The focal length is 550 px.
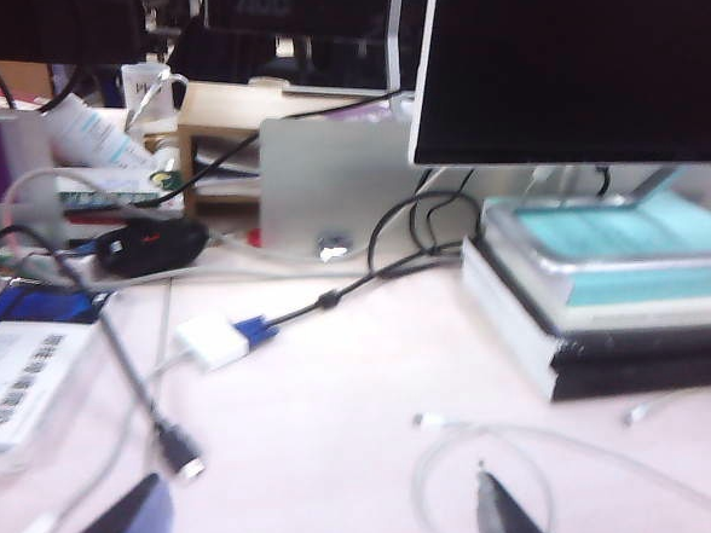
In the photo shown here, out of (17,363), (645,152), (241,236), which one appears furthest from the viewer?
(241,236)

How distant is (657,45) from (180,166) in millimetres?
498

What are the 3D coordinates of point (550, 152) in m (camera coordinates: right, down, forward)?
(0.166, -0.096, 0.462)

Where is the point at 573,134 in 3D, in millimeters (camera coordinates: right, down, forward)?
(183, -111, 457)

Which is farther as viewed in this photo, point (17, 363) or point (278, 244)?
point (278, 244)

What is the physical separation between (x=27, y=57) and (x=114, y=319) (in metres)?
0.29

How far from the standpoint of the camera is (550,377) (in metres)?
0.47

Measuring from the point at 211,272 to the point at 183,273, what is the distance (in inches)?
1.17

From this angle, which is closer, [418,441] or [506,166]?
[418,441]

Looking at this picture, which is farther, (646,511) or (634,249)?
(634,249)

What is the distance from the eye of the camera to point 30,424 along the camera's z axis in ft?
1.26

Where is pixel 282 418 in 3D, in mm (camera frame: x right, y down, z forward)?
(-57, 120, 433)

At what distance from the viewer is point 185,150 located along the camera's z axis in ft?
2.10

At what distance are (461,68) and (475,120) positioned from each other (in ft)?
0.14

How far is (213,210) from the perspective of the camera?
27.46 inches

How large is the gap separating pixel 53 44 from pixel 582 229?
1.859 feet

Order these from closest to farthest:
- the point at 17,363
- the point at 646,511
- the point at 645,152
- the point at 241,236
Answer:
the point at 646,511
the point at 17,363
the point at 645,152
the point at 241,236

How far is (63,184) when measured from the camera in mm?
612

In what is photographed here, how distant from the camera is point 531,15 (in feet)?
1.30

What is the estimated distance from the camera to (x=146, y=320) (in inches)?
20.86

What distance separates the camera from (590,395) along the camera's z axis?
47.6 cm

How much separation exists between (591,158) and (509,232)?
0.330 feet

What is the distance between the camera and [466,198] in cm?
64.1
